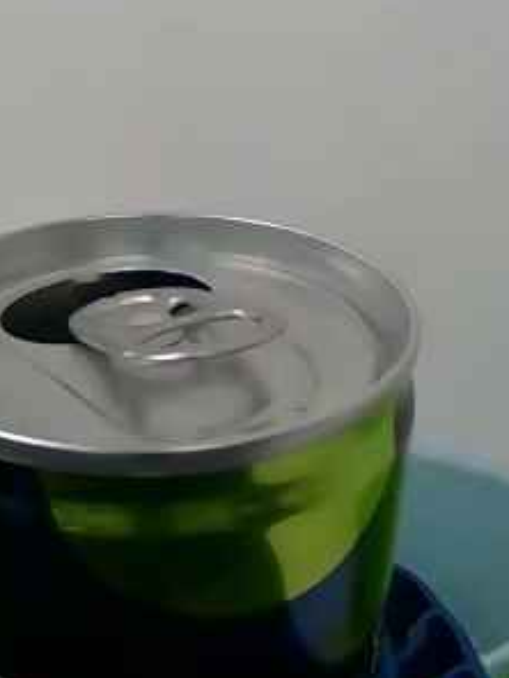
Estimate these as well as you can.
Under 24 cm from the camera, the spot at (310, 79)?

No

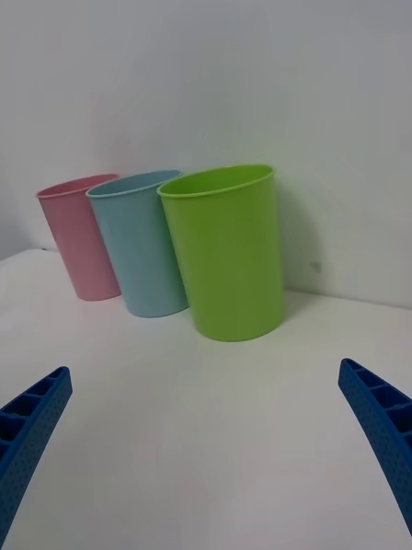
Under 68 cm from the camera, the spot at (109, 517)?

Yes

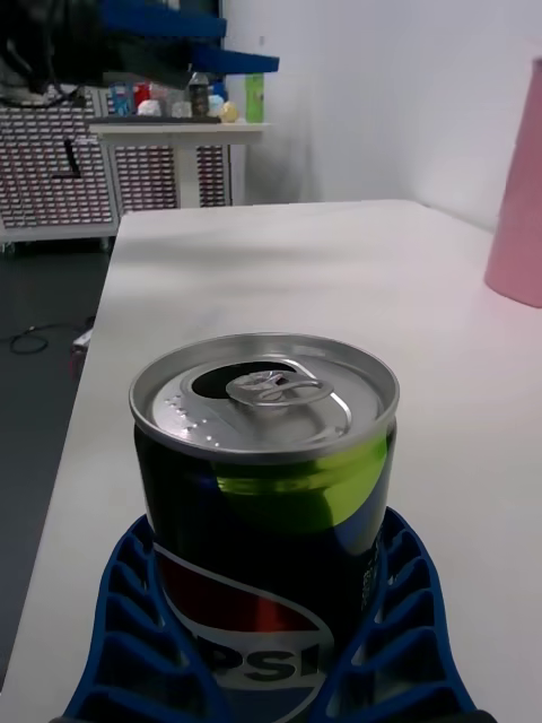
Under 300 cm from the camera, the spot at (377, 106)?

Yes

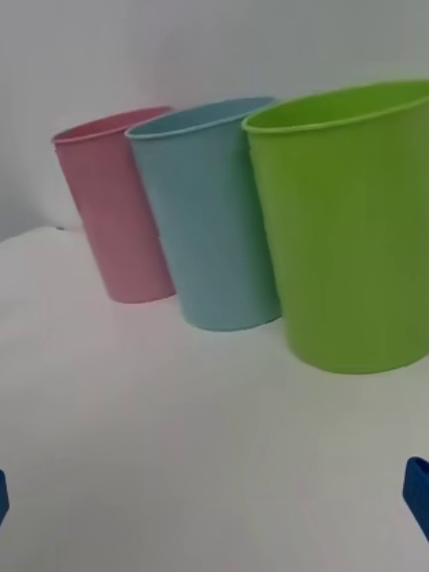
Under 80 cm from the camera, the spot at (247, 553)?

Yes

